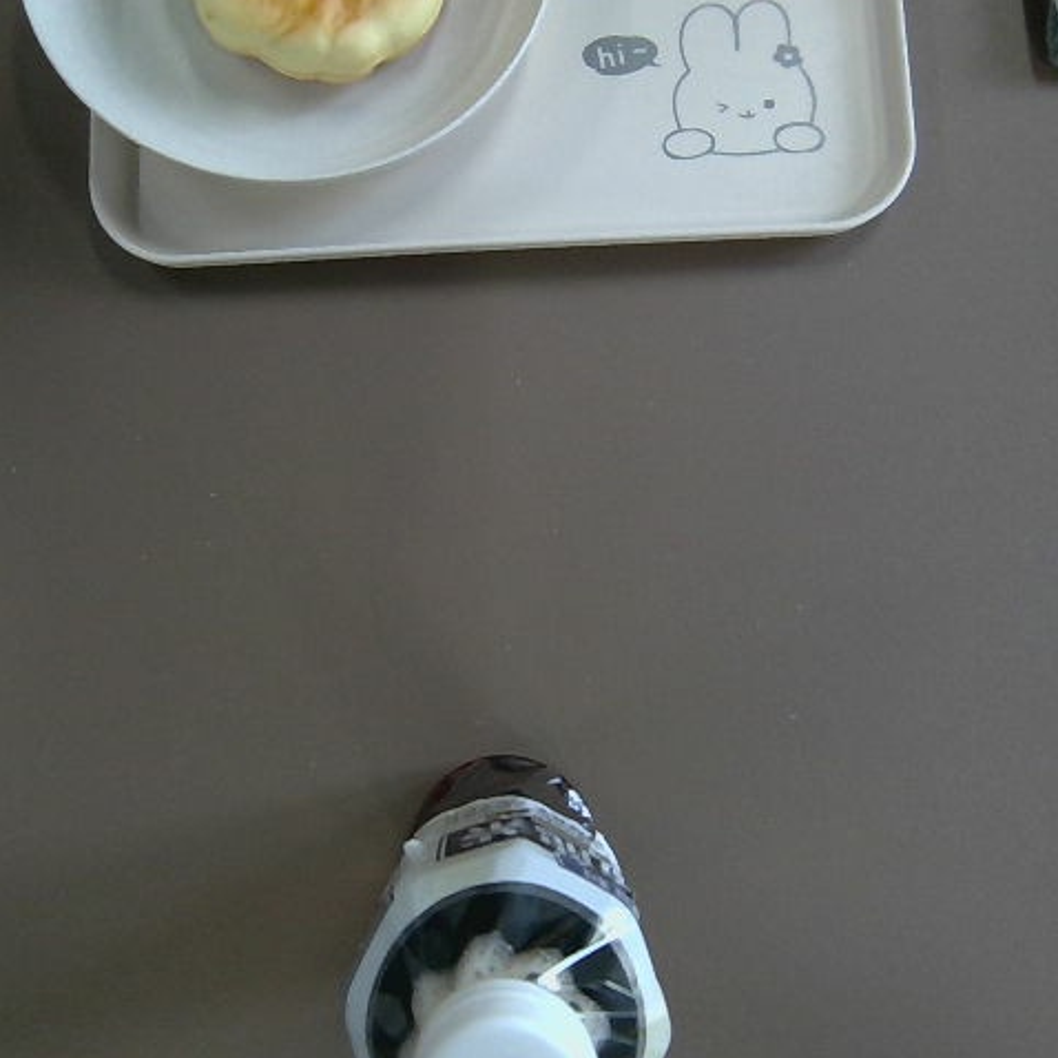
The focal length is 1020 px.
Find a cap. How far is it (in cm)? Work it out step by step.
Position in the image: (494, 1017)
Opposite edges: (430, 1019), (581, 1019)
Apparent size = 581 − 430 = 151 px
True size ≈ 2.5 cm
Distance from the camera = focal length × true size ÷ apparent size = 1020 × 2.5 ÷ 151 = 16.9 cm
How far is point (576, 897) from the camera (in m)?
0.19
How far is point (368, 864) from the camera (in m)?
0.37
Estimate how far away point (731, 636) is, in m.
0.37
